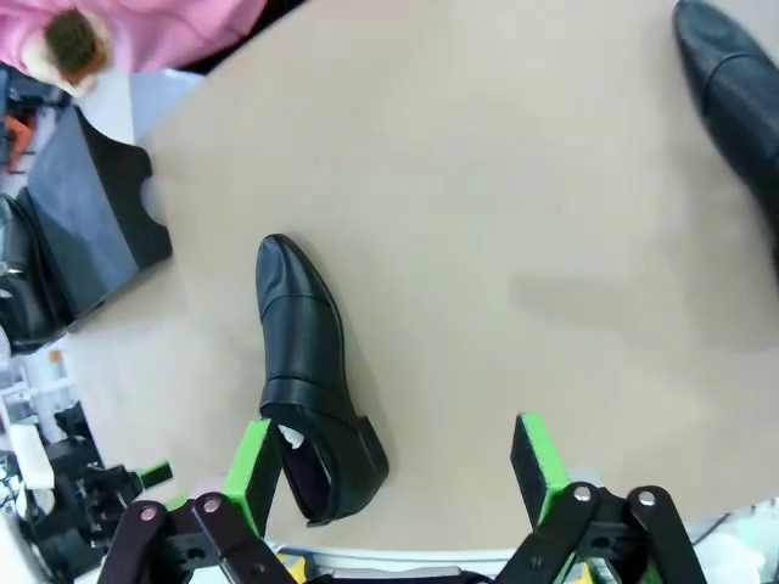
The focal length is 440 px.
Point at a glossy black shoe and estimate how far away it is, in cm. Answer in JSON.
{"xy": [336, 471], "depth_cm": 35.1}
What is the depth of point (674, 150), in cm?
27.2
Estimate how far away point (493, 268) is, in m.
0.352
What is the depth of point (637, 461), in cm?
31.7
